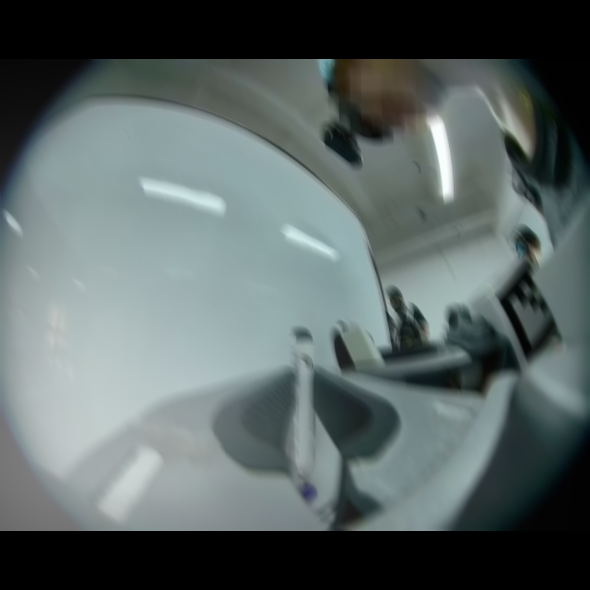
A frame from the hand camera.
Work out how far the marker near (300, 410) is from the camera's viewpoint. 10 cm
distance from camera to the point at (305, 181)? 33 cm
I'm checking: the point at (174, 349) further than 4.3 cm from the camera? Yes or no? yes
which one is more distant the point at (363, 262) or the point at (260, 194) the point at (363, 262)
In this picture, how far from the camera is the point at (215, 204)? 14 cm
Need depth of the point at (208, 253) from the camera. 13 cm
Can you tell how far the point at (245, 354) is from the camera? 13 cm
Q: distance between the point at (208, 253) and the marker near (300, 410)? 17 cm
